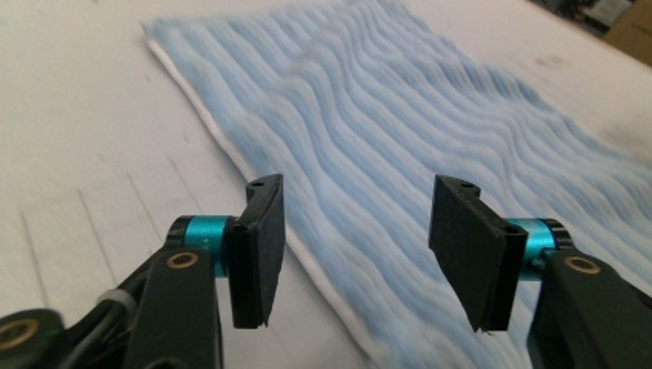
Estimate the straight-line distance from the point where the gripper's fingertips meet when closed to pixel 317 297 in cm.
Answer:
4.7

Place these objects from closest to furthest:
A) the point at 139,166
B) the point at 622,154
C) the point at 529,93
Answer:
1. the point at 139,166
2. the point at 622,154
3. the point at 529,93

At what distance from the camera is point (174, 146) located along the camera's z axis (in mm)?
170

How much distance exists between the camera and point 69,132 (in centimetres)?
16.1

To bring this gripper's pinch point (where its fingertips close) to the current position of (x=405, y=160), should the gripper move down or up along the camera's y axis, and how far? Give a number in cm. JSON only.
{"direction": "up", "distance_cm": 2.2}

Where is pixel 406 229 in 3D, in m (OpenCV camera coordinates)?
(0.040, 0.023, 0.168)

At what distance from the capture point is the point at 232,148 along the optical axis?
17.7 cm

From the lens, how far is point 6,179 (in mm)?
139

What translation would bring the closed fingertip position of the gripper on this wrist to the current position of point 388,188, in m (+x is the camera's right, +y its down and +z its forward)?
(0.024, -0.005, 0.070)

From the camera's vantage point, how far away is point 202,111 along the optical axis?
0.624 ft

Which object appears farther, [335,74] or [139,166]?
[335,74]

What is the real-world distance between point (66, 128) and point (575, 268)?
0.206m

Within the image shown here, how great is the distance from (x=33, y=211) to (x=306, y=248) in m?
0.112

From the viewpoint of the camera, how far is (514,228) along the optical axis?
0.073 m

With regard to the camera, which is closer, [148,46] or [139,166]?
[139,166]

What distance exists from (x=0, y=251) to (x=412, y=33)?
1.095 feet

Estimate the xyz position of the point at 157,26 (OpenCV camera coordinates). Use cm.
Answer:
(-11.9, -11.2, 23.4)

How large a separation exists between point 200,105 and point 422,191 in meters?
0.136

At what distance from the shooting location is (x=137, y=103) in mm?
183

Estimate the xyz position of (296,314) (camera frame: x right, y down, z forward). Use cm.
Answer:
(-1.2, 5.1, 13.0)

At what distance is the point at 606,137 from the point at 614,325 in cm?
30.0

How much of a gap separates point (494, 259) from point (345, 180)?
0.113m

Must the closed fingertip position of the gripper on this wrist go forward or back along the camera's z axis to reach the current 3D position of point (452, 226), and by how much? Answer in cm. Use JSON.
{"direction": "back", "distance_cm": 2.1}

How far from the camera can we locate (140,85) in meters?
0.193

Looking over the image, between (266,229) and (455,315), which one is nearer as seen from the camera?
(266,229)

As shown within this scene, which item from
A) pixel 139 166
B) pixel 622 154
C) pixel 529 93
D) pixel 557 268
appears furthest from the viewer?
pixel 529 93

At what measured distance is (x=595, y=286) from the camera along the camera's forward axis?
59mm
